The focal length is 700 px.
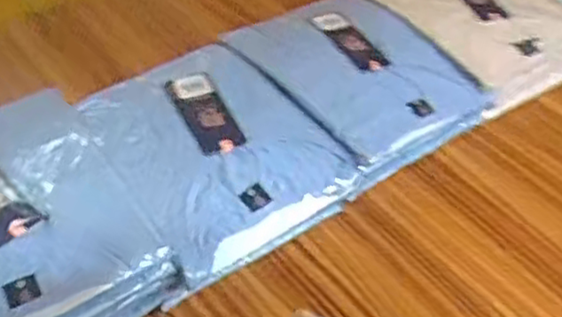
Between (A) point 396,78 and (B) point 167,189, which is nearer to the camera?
(B) point 167,189

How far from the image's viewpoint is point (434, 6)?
2.781ft

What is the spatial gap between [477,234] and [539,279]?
0.072 m

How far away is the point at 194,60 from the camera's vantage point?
0.746 m

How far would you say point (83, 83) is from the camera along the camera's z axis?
82.6 centimetres

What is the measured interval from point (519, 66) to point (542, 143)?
97 millimetres

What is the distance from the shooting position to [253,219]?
2.081ft

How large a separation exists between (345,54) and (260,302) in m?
0.284

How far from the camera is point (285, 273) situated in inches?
26.09

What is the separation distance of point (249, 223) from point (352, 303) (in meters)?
0.121

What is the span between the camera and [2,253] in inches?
21.87

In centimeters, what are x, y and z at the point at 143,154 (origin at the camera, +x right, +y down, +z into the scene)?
(-12.6, -0.3, 63.9)

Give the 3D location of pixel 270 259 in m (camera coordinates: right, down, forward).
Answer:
(-0.010, 0.097, 0.673)

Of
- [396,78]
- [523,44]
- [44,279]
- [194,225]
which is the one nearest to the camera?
[44,279]

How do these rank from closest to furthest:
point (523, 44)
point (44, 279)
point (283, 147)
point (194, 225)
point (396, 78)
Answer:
point (44, 279)
point (194, 225)
point (283, 147)
point (396, 78)
point (523, 44)

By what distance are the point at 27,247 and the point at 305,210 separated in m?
0.250

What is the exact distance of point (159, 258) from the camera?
22.78 inches

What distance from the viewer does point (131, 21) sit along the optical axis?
2.942 feet

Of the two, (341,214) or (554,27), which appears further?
(554,27)

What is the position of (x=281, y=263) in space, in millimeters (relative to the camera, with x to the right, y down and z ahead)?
(0, 100, 670)

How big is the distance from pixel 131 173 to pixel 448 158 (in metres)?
0.352

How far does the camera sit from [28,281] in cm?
54.2

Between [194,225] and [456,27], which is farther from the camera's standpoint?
[456,27]
